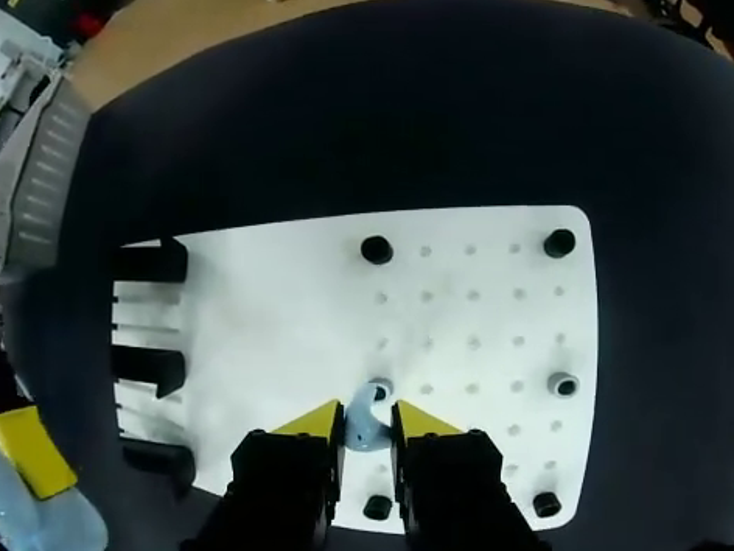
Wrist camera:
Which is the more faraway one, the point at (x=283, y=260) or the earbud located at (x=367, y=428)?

the point at (x=283, y=260)

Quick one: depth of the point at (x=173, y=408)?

roughly 6.5 inches

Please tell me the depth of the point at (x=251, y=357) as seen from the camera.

roughly 6.2 inches

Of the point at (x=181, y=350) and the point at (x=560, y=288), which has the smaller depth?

the point at (x=560, y=288)

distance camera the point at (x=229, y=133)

roughly 7.5 inches

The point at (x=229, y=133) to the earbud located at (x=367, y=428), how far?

roughly 7.6 inches

